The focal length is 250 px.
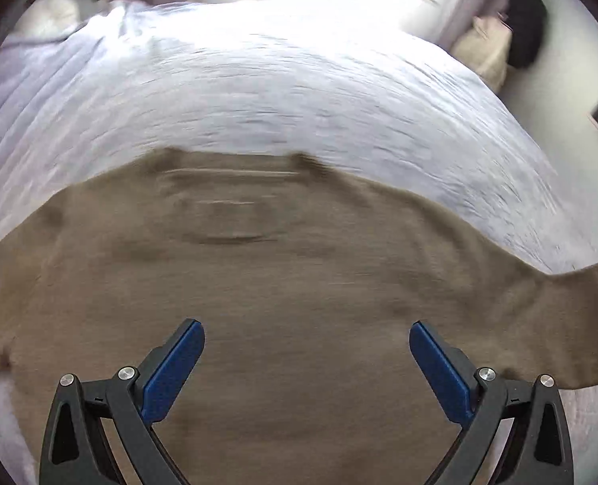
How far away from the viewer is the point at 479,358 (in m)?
0.140

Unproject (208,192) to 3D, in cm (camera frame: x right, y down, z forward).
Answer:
(-6.7, -3.7, 17.1)

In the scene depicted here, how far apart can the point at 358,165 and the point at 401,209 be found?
54mm

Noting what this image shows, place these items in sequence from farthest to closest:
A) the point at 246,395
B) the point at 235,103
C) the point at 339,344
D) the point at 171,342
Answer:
1. the point at 235,103
2. the point at 339,344
3. the point at 246,395
4. the point at 171,342

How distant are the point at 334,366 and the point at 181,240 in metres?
0.125

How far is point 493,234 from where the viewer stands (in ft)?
0.670

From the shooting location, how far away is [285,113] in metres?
0.226

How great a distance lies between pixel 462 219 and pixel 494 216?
6.2 centimetres

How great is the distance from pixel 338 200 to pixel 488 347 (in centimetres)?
17.7

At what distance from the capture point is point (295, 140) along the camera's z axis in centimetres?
20.8

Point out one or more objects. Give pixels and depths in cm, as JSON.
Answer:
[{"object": "bed", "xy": [263, 97], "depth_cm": 23.7}]

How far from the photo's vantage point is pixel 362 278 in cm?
15.5

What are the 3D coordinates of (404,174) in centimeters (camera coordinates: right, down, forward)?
(10.1, -6.6, 21.6)

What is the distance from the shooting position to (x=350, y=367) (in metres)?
0.132

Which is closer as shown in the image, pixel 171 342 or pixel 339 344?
pixel 171 342

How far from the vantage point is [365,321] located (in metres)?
0.145

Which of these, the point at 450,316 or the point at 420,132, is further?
the point at 420,132

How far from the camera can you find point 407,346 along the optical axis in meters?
0.143
